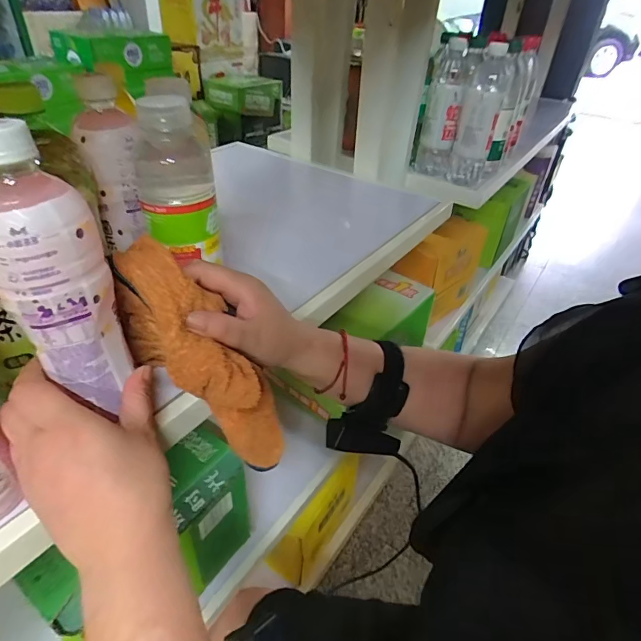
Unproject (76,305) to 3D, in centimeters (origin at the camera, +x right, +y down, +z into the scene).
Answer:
(-14.5, -0.9, 26.1)

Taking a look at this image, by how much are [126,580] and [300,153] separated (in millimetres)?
935

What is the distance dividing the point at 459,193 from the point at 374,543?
0.84 metres

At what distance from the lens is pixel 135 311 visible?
13.47 inches

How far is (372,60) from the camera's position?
0.90 metres

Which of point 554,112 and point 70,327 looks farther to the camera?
point 554,112

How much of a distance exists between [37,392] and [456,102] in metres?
0.80

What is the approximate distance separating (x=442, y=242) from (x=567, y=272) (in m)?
1.77

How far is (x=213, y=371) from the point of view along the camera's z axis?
30.8cm

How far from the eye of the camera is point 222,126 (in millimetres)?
1970

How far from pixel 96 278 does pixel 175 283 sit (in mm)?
59

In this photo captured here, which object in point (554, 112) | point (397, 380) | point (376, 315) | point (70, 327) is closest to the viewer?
point (70, 327)

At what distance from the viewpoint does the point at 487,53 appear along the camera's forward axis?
81.1 centimetres

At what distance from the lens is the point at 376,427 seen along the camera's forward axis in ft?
1.37

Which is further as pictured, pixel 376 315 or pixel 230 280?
pixel 376 315

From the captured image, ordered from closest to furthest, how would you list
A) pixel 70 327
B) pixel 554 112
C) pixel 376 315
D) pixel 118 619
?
pixel 118 619, pixel 70 327, pixel 376 315, pixel 554 112

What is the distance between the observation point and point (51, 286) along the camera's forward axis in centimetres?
24.7

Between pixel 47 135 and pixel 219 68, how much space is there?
2.01 m

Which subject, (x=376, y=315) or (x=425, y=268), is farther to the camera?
(x=425, y=268)

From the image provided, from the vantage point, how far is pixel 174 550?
250 millimetres

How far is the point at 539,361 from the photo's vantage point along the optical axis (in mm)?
344

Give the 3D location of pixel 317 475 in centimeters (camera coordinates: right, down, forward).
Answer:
(-0.5, 25.6, 72.7)

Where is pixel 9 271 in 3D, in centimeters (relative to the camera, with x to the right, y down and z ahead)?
(-16.7, -2.6, 23.6)
